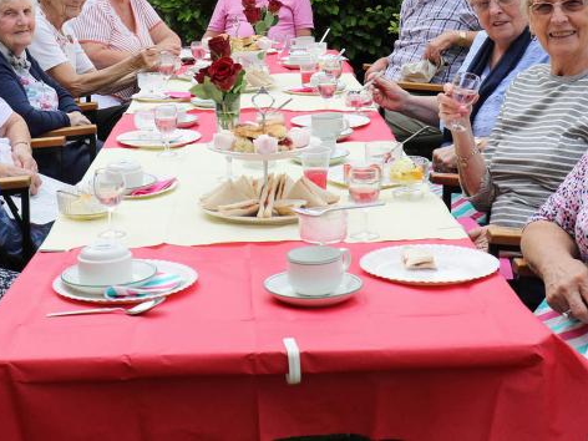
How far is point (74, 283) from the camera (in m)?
2.014
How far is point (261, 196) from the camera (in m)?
2.461
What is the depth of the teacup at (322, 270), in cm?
189.2
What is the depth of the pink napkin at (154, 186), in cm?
271.1
